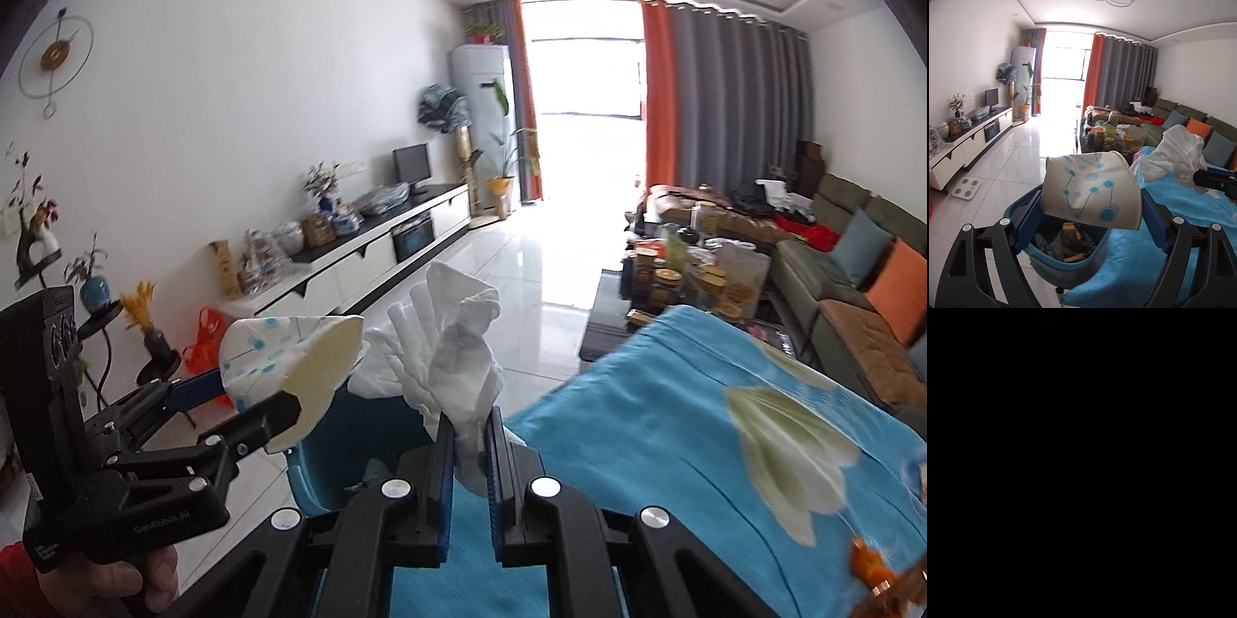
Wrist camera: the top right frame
Can you tell how far the TV cabinet seen at column 966, row 147 is from the camera?
A. 217.4 cm
B. 385.9 cm
C. 122.5 cm
-> C
I want to know how far the TV cabinet seen at column 966, row 147 is from the cluttered coffee table seen at column 1108, row 137.
A. 358.4 cm
B. 232.4 cm
C. 150.7 cm
D. 97.7 cm
-> C
What's the range from the camera to the teal trash bin seen at column 1066, row 258?
A. 15.4 cm
B. 30.7 cm
C. 61.5 cm
-> B
Give the depth of the tissue seen at column 1175, row 156 relative to the camera.
A. 32.1 cm
B. 15.9 cm
-> B
